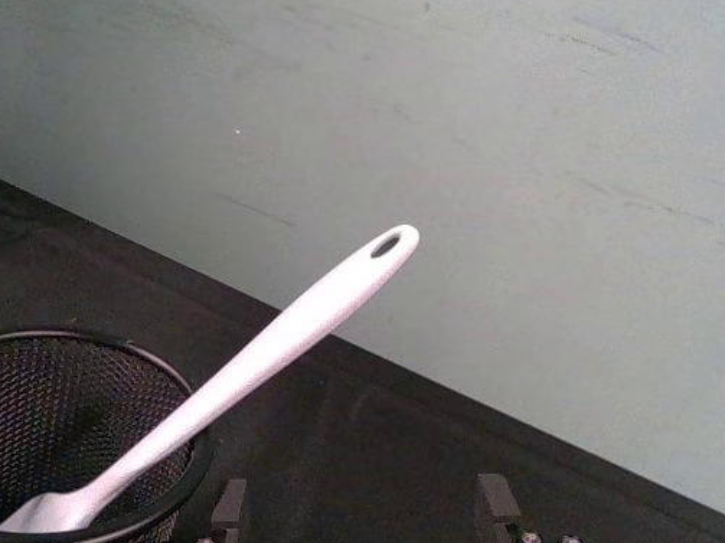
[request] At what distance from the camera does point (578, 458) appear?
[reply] About 40.8 cm from the camera.
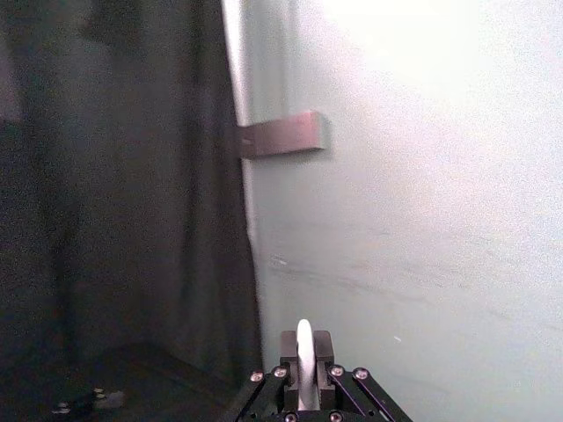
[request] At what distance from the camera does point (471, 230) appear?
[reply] About 65.4 cm from the camera.
